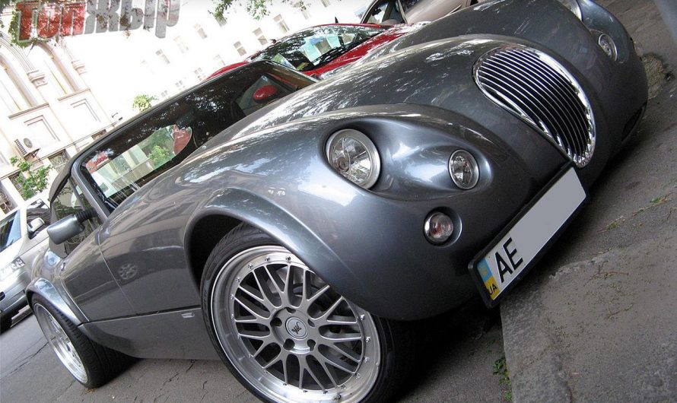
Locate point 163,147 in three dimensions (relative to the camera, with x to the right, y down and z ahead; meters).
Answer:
(-0.91, -0.28, 2.94)

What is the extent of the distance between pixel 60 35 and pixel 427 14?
9331 mm

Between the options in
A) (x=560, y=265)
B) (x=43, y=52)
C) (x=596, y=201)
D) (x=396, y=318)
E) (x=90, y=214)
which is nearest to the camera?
(x=396, y=318)

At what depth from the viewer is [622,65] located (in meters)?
2.46

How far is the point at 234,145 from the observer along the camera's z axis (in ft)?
6.81

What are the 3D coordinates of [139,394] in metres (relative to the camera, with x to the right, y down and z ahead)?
(-1.18, 1.14, 3.37)

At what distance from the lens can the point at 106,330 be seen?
3098 millimetres

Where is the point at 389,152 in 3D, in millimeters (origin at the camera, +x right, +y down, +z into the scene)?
(160, -155, 1798)

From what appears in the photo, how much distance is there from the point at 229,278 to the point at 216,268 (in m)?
0.06

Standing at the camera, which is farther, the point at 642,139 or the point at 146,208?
the point at 642,139

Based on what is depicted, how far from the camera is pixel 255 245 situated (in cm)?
186

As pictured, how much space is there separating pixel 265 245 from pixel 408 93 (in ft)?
2.68

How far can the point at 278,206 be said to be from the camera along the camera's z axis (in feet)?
5.73

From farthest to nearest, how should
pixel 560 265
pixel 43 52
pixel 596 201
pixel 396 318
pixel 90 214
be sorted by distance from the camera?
pixel 43 52
pixel 90 214
pixel 596 201
pixel 560 265
pixel 396 318

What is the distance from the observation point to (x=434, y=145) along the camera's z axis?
1795 mm

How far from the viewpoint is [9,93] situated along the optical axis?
1425 inches

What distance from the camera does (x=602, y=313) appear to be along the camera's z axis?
1.74 metres

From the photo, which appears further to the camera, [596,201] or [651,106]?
[651,106]

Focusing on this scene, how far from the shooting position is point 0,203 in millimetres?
35125

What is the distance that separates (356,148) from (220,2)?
14.5m

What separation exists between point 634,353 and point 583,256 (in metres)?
0.58

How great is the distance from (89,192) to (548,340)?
7.58 ft

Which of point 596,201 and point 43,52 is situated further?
point 43,52
